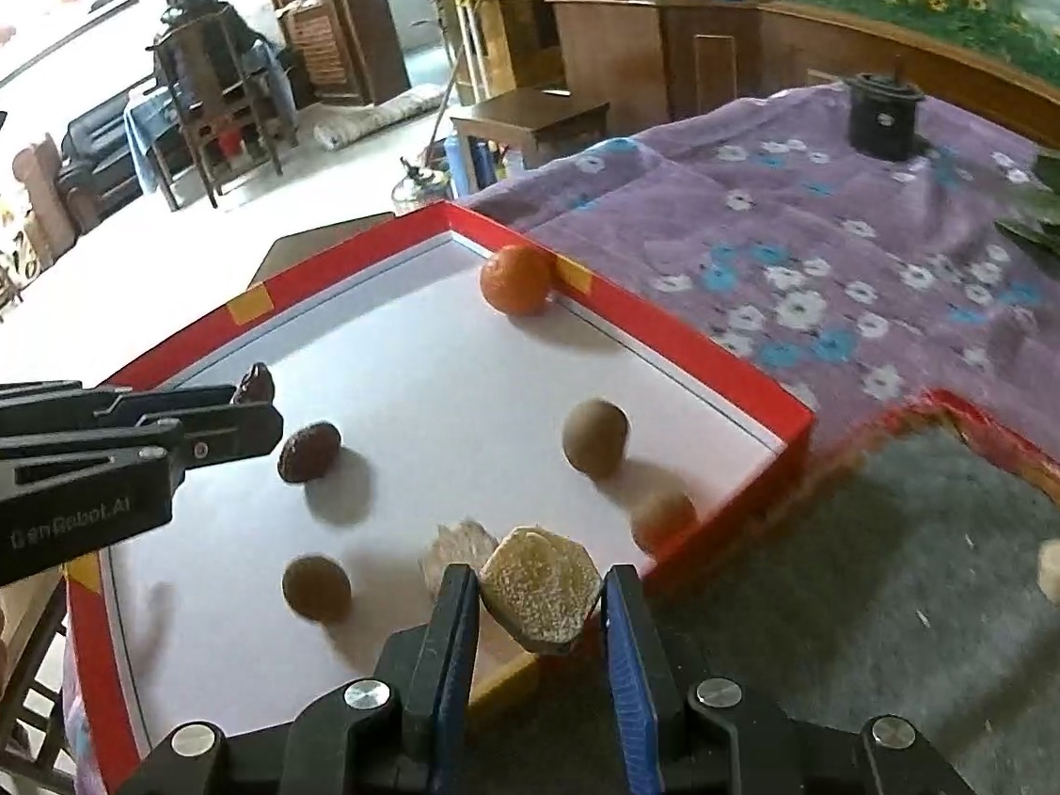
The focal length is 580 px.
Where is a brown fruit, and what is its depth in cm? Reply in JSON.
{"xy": [594, 437], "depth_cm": 19.7}
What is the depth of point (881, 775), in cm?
5.7
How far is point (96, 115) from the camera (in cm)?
286.3
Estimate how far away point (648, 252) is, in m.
0.31
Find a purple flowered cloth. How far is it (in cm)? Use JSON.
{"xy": [861, 279], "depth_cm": 27.1}
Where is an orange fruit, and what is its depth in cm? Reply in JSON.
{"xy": [515, 276], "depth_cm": 26.6}
